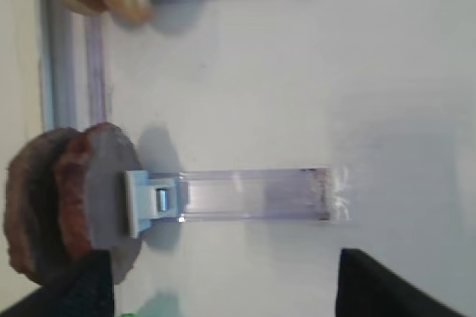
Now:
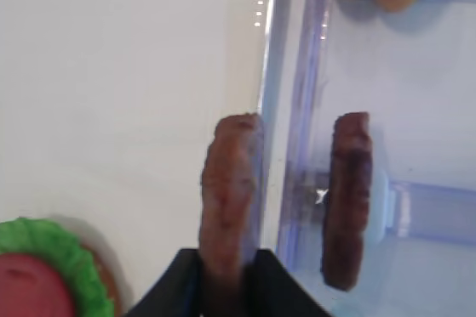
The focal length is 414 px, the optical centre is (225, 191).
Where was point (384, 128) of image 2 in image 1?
[169, 126]
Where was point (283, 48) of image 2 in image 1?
[71, 64]
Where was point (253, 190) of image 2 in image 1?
moved
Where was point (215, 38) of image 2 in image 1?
[9, 62]
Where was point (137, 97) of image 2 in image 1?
out of view
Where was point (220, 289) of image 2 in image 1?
moved
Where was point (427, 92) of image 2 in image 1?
[198, 88]
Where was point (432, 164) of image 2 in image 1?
[212, 152]
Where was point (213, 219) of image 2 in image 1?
moved
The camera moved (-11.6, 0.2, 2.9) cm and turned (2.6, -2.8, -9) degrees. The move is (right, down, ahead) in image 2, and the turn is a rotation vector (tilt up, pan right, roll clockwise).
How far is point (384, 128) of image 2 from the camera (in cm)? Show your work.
In image 1: (169, 126)
Lens distortion: small
Without the rotation = (169, 126) rotated by (-2.6, 2.8, 9) degrees = (199, 139)
Parallax in x = 199 - 384 = -185 px
Pixels from centre = 199 - 225 = -26 px
Depth = (focal length * move right - pixels from centre * move ahead) / parallax = (414 * (-11.6) - (-26) * 2.9) / (-185) = (-4802.4 - (-75.4)) / (-185) = -4727 / (-185) = 25.6 cm
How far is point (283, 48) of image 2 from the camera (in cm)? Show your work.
In image 1: (71, 64)
Lens distortion: small
Without the rotation = (71, 64) rotated by (-2.6, 2.8, 9) degrees = (115, 66)
Parallax in x = 115 - 283 = -168 px
Pixels from centre = 115 - 225 = -110 px
Depth = (focal length * move right - pixels from centre * move ahead) / parallax = (414 * (-11.6) - (-110) * 2.9) / (-168) = (-4802.4 - (-319)) / (-168) = -4483.4 / (-168) = 26.7 cm
